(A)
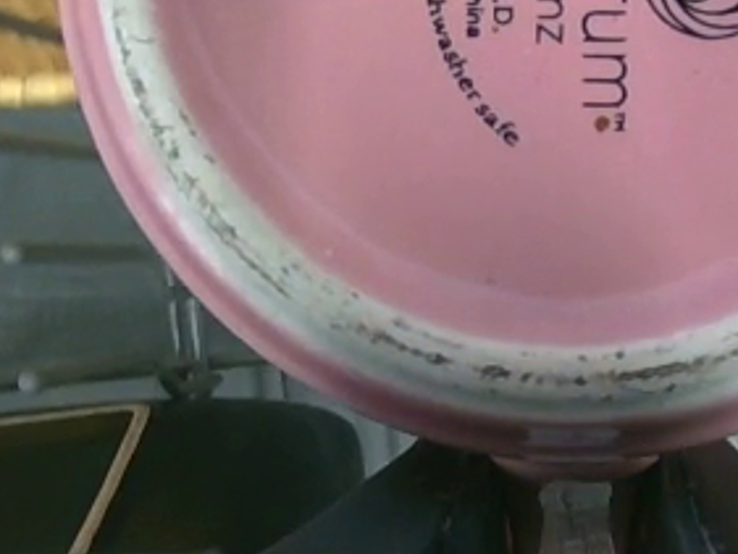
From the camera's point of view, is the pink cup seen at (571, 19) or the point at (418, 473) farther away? The point at (418, 473).
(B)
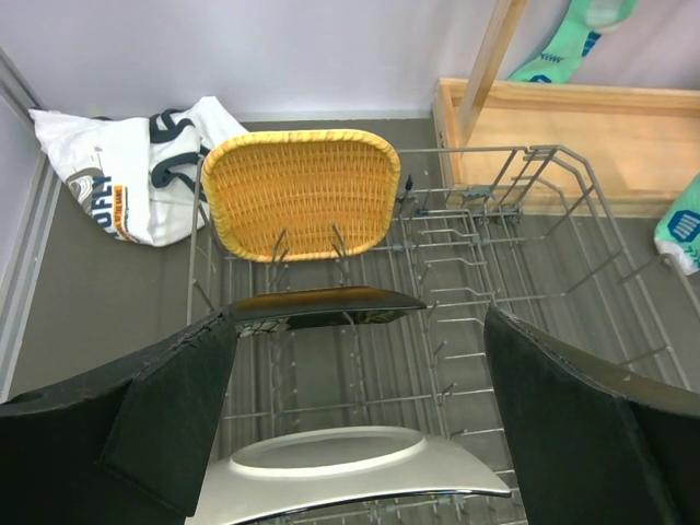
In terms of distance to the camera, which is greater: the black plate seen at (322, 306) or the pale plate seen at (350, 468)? The black plate is more distant.
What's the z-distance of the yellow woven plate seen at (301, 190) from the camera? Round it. The depth is 0.46 meters.
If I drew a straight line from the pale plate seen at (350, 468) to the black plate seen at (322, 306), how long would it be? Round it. Around 0.12 meters, point to point.
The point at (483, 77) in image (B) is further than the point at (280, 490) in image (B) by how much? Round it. Roughly 0.29 meters.
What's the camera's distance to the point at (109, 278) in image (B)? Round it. It's about 0.57 meters away.
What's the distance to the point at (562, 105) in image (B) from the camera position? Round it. Maybe 0.76 meters.
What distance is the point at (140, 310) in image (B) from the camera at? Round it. Estimated at 0.55 meters.
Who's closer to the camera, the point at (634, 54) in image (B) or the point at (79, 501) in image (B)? The point at (79, 501) in image (B) is closer to the camera.
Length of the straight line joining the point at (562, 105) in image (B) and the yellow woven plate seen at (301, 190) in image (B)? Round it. I'd say 0.56 meters.
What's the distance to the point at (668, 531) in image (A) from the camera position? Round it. Roughly 0.09 meters.
